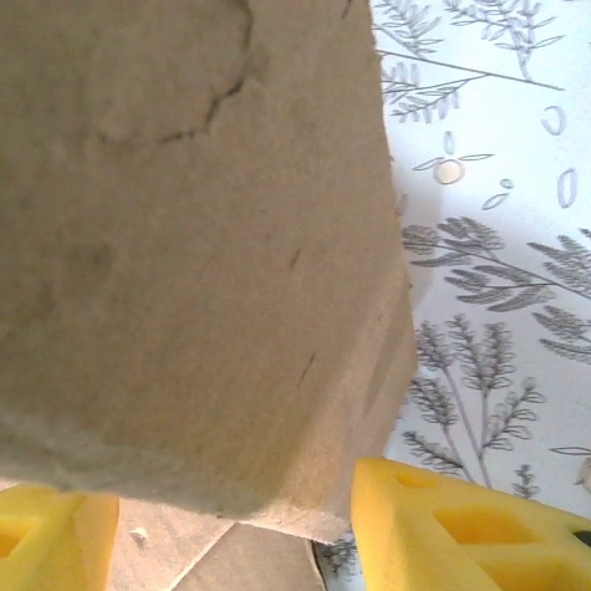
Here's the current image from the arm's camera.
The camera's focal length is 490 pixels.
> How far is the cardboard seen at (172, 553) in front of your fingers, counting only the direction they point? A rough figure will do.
5 centimetres
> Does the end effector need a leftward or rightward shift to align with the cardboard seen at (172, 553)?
left
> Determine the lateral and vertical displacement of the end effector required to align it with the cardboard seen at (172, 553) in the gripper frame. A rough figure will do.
2 centimetres to the left and 8 centimetres down
